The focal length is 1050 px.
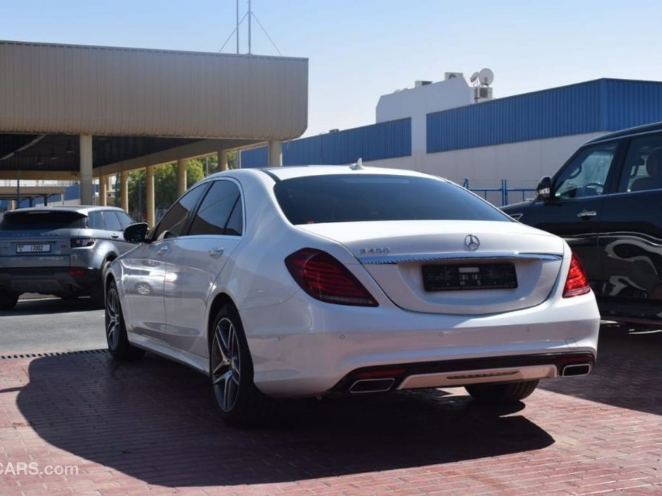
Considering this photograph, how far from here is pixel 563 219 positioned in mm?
9807

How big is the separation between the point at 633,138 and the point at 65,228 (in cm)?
848

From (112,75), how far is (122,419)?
25100 mm

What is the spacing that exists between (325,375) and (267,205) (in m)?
1.33

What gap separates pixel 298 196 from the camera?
6285 millimetres

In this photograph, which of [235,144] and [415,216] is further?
[235,144]

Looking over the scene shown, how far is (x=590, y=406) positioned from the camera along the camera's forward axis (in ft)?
22.4

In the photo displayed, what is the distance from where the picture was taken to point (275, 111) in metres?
32.1

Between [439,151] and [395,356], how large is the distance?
168 feet

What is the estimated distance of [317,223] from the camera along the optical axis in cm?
589

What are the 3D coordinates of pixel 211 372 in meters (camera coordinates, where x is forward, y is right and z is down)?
(6.46, -0.74, 0.77)

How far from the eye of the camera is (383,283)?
5360mm

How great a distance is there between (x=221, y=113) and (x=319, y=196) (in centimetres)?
2582

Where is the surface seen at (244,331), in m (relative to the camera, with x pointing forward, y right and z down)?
(5.84, -0.48, 0.46)

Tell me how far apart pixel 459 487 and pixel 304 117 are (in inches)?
1103

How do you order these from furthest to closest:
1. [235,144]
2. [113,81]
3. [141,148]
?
[141,148]
[235,144]
[113,81]

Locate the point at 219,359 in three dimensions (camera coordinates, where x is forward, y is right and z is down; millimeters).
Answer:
(6308, -671, 669)

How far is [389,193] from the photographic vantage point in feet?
21.0

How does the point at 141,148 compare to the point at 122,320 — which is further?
the point at 141,148

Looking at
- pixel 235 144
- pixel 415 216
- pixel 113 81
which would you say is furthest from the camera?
pixel 235 144

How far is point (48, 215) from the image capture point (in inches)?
590

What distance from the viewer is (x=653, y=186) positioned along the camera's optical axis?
890 cm

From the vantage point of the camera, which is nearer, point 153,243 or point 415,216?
point 415,216
